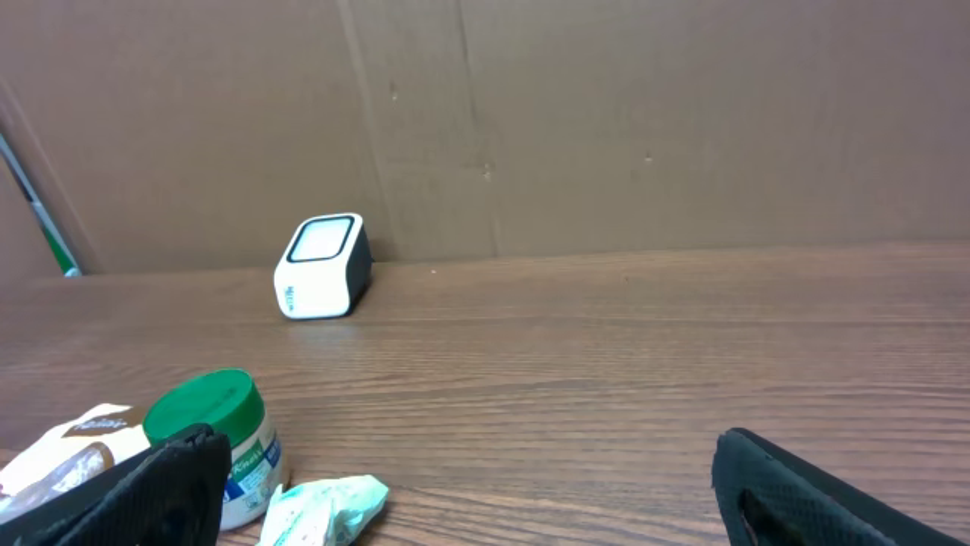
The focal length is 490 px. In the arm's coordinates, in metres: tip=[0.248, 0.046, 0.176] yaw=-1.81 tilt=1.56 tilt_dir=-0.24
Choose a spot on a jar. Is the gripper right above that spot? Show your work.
Jar: pixel (217, 401)
Spot straight below the gripper: below the picture
Offset right in the picture ≈ -0.185 m
Offset up in the picture ≈ 0.173 m
Picture right, in the arm's axes = (cos(yaw), sin(yaw)) = (cos(-1.81), sin(-1.81)) = (-0.237, -0.972)
Picture up, in the arm's axes = (-sin(yaw), cos(yaw)) = (0.972, -0.237)
Move = offset right × picture right + offset up × picture up = -0.185 × (-0.237, -0.972) + 0.173 × (0.972, -0.237) = (0.212, 0.139) m
New position = tip + move = (0.248, 0.046) + (0.212, 0.139) = (0.460, 0.185) m
Length of the move = √(0.212² + 0.139²) = 0.254 m
Lined up (within 0.02 m)? 0.254 ≥ 0.02, so no
